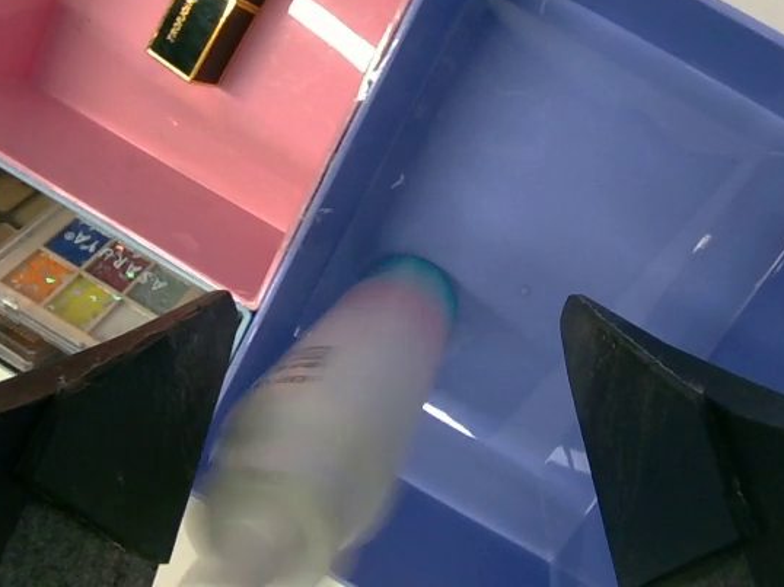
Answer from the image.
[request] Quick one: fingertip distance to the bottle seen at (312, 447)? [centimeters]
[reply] ~4.3 cm.
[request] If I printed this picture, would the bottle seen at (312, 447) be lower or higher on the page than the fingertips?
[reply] Lower.
